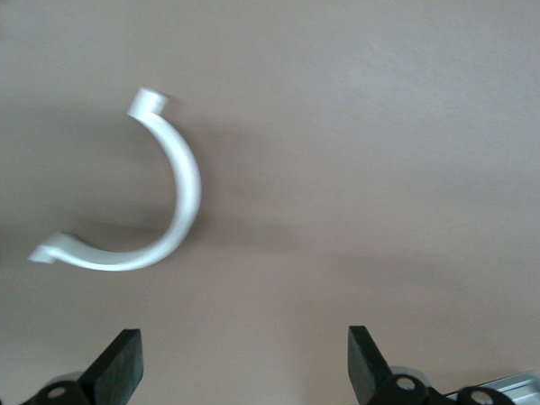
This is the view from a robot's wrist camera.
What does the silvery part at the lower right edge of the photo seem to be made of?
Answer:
Metal
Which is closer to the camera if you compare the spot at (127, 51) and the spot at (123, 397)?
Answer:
The spot at (123, 397).
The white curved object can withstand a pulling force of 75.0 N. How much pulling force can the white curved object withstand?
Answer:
75.0 N
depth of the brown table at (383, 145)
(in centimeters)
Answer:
32.4 cm.
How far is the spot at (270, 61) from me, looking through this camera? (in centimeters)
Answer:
30.1 cm.
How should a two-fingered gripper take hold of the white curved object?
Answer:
Close the fingers gently on either side of the middle of its curve.
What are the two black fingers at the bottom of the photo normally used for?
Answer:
Grasping and holding objects
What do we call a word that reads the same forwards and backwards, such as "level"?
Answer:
A word that reads the same in both directions is called a palindrome.
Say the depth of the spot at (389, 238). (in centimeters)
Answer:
35.0 cm.
